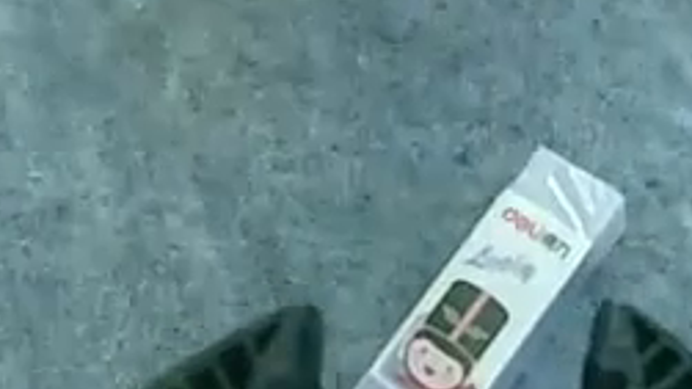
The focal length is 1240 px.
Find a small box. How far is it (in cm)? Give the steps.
Position in the image: (492, 288)
Endpoints: (413, 306), (513, 379)
Span in the image = sqrt((513 - 413)^2 + (379 - 306)^2) = 124 px
Real span ≈ 1.7 cm
Distance from the camera = focal length * real span / span in the image = 1240 * 1.7 / 124 = 17.0 cm
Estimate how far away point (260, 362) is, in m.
0.118
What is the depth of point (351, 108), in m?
0.210
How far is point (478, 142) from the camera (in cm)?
20.4
